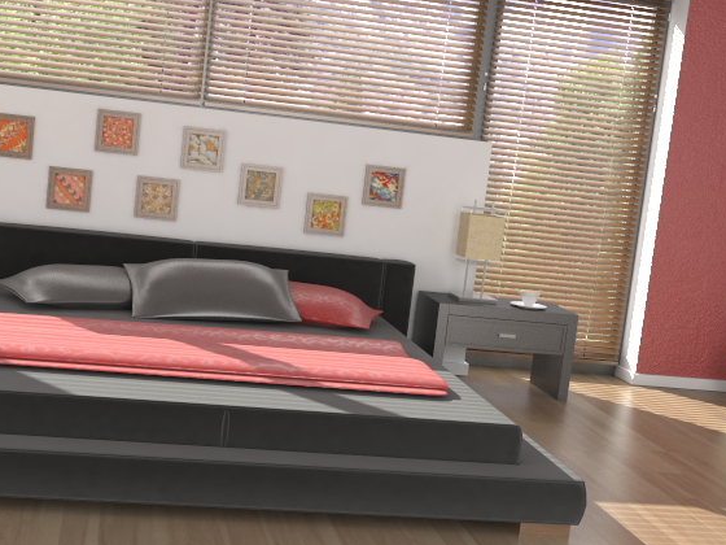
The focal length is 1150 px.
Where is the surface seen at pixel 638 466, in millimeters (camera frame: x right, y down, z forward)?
(1074, 756, 4492)

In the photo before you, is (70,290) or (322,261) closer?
(70,290)

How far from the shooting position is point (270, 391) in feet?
12.0

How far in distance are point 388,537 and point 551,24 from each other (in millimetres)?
3578

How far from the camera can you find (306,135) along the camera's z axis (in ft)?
18.5

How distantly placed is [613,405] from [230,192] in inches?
84.2

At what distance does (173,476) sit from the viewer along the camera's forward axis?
3215 millimetres

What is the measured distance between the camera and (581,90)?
20.2 feet

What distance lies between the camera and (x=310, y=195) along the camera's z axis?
18.6ft

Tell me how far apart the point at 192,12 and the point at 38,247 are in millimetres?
1442

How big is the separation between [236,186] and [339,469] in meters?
2.54

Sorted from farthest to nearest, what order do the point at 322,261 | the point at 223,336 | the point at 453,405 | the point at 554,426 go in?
the point at 322,261
the point at 554,426
the point at 223,336
the point at 453,405

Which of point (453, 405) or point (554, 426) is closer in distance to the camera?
point (453, 405)

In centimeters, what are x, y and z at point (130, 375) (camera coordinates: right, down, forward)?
(-74, 33, 363)

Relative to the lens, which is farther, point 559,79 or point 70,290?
point 559,79

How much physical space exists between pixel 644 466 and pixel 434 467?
140cm

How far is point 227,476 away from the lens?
10.7 feet

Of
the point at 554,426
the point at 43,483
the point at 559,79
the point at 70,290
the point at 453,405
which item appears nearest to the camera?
the point at 43,483

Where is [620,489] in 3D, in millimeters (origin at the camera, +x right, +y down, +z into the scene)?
(922, 779, 4128)

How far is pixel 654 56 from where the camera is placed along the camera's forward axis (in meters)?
6.24

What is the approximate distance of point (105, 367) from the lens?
3607mm

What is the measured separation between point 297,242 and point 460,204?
85 centimetres

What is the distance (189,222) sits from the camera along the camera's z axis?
5.57 metres
